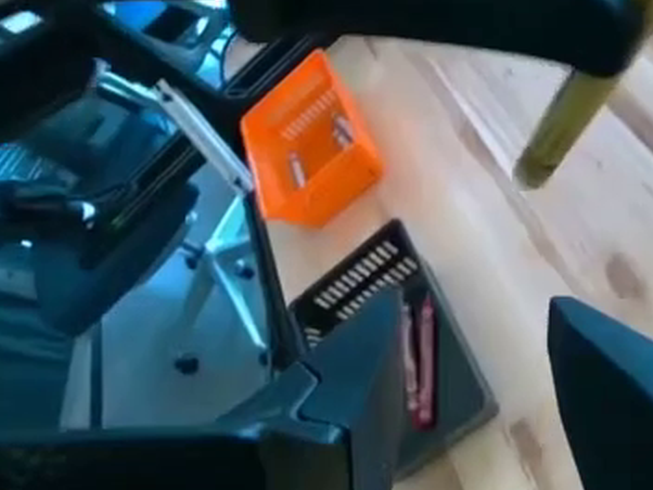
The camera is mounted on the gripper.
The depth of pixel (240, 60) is 32.1 in.
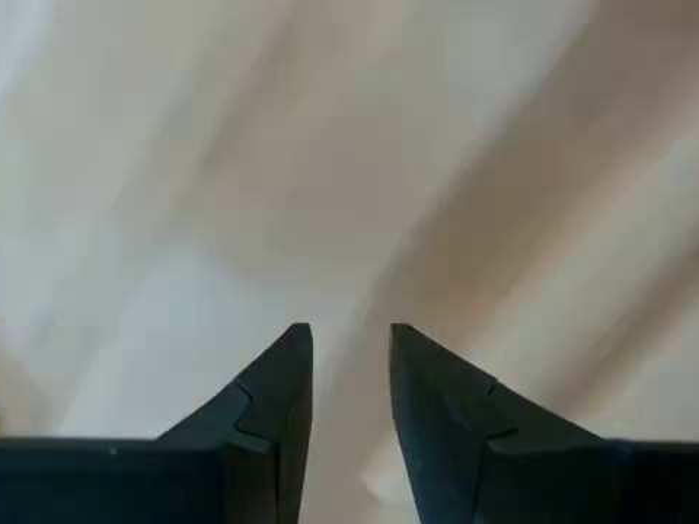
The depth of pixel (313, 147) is 5.9 in.
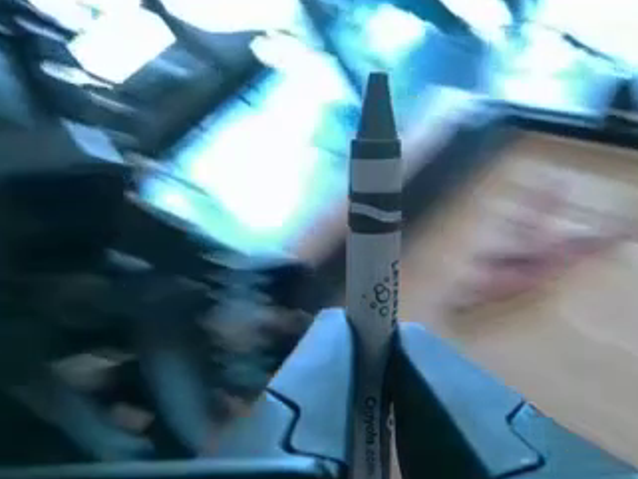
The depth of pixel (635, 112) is 23.7 in.
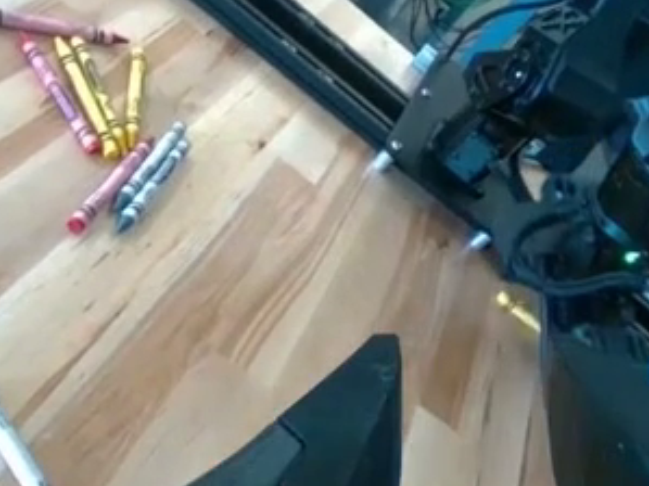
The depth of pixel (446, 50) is 27.1 in.
